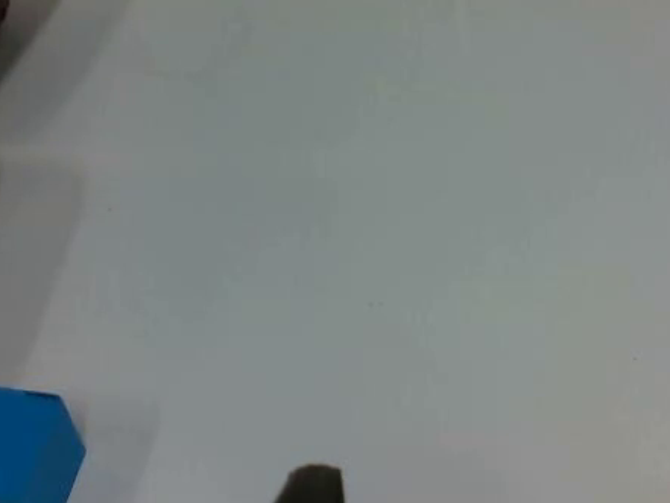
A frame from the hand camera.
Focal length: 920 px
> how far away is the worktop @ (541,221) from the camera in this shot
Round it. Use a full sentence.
The distance from the camera to the worktop @ (541,221) is 0.52m.
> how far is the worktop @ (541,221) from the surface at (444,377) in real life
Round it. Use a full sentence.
The surface at (444,377) and the worktop @ (541,221) are 0.12m apart.
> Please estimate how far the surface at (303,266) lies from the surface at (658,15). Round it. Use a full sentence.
In the real scene, the surface at (303,266) and the surface at (658,15) are separated by 0.33m, point to point.
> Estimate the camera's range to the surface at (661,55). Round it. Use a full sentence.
The distance between the lens and the surface at (661,55) is 0.62m.
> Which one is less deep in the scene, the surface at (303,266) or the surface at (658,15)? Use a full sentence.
Of the two, the surface at (303,266) and the surface at (658,15), the one nearest the camera is the surface at (303,266).
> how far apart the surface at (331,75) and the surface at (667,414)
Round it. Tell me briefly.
Straight-line distance, the surface at (331,75) to the surface at (667,414): 0.31m.
